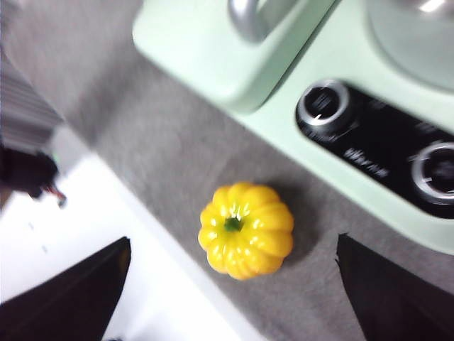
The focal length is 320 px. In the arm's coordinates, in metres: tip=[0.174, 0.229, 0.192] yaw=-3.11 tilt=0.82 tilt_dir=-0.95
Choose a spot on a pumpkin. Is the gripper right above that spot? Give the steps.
Pumpkin: at (246, 229)
Spot straight below the gripper: (338, 257)
Offset right in the image ≈ -0.056 m
Offset up in the image ≈ 0.020 m
Image right, in the arm's axes = (cos(yaw), sin(yaw)) = (cos(-3.11), sin(-3.11)) = (-1.000, -0.032)
Image up, in the arm's axes = (-sin(yaw), cos(yaw)) = (0.032, -1.000)
Move = offset right × image right + offset up × image up = -0.056 × (-1.000, -0.032) + 0.020 × (0.032, -1.000) = (0.057, -0.018) m
Goal = tip + move = (0.174, 0.229) + (0.057, -0.018) = (0.231, 0.211) m
Length of the move = √(0.057² + (-0.018)²) = 0.060 m
Lined up (within 0.02 m)? 0.060 ≥ 0.02, so no
